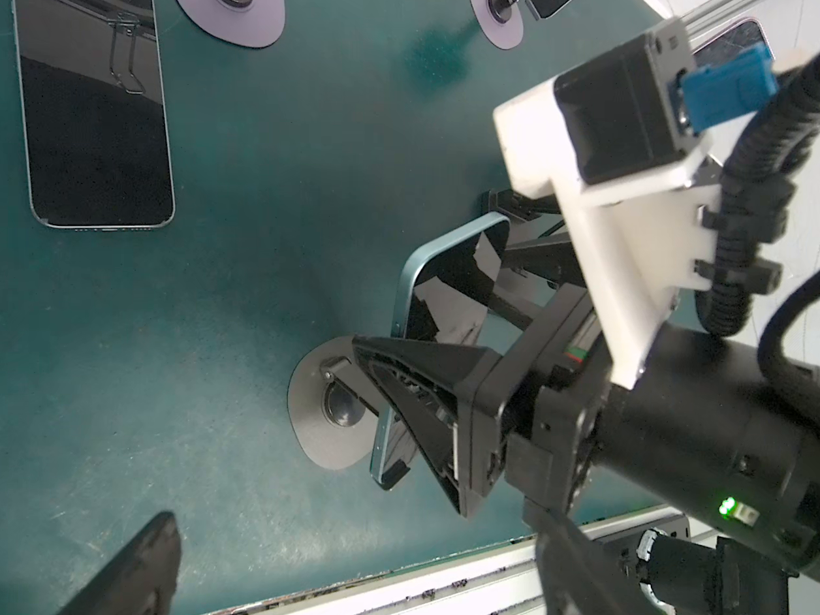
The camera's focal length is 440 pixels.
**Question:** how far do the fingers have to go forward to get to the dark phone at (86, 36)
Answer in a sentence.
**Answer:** The axial distance from the jaws to the dark phone at (86, 36) is 0.229 m.

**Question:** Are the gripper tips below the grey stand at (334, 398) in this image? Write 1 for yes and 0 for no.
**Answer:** 1.

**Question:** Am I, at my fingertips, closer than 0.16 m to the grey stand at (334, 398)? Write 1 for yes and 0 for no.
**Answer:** 0

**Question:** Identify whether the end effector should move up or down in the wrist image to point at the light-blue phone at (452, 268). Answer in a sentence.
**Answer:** In the camera picture, the vertical way to aim at the light-blue phone at (452, 268) is up.

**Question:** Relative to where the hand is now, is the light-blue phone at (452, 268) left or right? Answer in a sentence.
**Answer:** In this image, the light-blue phone at (452, 268) sits on the gripper's right.

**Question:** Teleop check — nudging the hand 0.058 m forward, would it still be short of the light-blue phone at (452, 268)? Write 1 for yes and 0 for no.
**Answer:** 1

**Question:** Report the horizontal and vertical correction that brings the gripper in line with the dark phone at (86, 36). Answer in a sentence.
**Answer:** To aim the arm at the dark phone at (86, 36), jog it 0.152 m to the left and 0.095 m up.

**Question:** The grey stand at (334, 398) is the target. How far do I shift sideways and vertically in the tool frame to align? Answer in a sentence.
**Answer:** To line the gripper up with the grey stand at (334, 398) in its own frame, it should move 0.012 m to the left and 0.114 m down.

